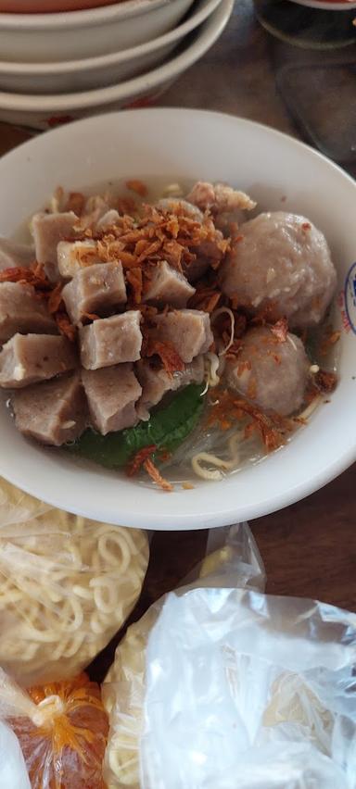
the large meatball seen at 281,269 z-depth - 47cm
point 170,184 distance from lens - 53cm
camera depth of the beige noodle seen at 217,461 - 49cm
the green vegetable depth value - 47cm
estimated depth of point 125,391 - 45cm
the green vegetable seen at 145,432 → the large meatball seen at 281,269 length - 9cm
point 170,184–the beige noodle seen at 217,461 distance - 14cm
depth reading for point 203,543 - 49cm
